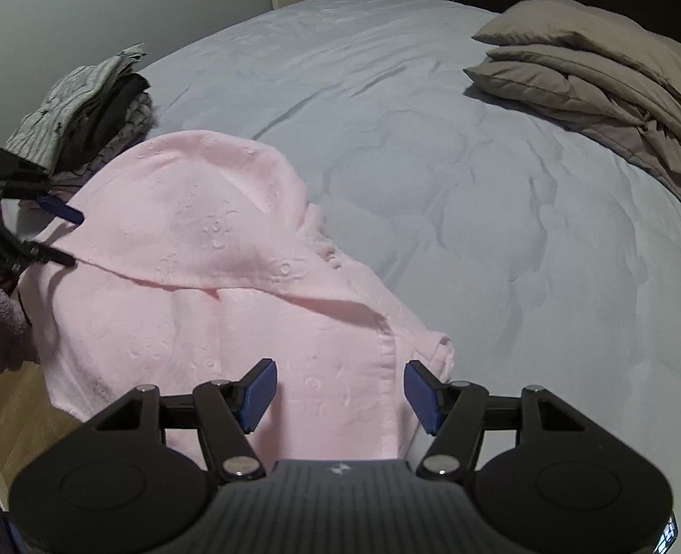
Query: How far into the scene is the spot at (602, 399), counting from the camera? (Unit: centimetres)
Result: About 21.6cm.
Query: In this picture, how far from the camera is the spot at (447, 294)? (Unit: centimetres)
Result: I'd estimate 28.7cm.
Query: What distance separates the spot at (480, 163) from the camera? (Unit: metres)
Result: It's 0.386m away.
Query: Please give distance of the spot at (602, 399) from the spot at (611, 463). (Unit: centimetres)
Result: Estimated: 25.5cm.
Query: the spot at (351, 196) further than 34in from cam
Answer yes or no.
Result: No
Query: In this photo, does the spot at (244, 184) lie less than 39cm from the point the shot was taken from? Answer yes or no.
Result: Yes
